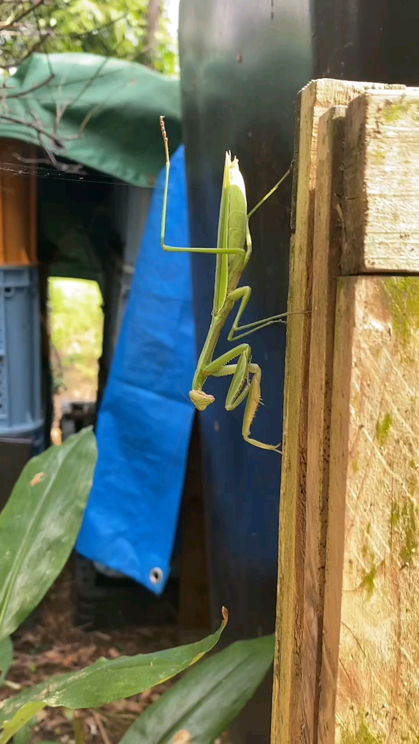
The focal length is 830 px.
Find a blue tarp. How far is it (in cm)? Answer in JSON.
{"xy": [147, 405], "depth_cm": 115.9}
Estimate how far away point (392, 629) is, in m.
0.475
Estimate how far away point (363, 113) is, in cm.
45.9
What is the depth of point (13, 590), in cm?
82.5
